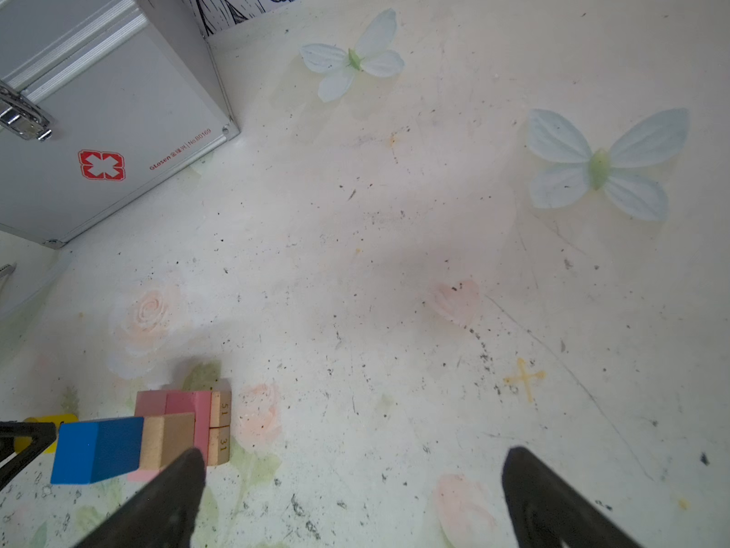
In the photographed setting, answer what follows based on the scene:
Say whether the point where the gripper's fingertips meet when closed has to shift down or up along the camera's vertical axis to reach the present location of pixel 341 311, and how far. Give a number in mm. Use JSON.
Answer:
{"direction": "up", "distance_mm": 26}

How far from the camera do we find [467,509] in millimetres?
190

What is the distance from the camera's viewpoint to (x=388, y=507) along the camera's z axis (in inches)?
7.85

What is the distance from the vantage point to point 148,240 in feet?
1.031

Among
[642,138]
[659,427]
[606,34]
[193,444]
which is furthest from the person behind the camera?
[606,34]

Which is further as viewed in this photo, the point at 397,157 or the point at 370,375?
the point at 397,157

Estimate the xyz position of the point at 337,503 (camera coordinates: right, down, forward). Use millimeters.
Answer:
(-19, 150, 206)

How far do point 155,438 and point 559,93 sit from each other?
37.9 cm

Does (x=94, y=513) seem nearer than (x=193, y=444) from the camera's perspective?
No

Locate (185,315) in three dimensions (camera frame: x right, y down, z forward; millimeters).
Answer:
(-168, 36, 278)

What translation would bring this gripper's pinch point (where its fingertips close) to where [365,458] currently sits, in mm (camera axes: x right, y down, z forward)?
(5, 67, 120)

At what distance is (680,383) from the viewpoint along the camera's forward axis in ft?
0.617

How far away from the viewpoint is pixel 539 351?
20.8 centimetres

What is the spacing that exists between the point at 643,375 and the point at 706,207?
0.378ft

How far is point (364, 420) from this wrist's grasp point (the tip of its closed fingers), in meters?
0.135

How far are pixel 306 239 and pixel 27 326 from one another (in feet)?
1.081

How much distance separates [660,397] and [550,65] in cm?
24.7

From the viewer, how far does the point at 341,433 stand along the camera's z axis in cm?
21.9

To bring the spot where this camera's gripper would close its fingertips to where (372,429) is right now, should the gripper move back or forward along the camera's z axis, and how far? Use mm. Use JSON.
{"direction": "forward", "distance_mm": 124}

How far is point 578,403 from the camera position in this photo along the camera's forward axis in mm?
195

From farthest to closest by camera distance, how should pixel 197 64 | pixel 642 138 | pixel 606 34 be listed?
pixel 197 64 → pixel 606 34 → pixel 642 138

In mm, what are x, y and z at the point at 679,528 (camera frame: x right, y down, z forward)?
(174, 131, 168)

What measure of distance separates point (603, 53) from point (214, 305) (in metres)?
0.381

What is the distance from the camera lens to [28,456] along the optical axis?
0.221m

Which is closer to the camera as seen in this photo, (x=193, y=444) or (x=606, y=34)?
(x=193, y=444)

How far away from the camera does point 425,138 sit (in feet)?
0.906

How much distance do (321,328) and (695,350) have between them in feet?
0.794
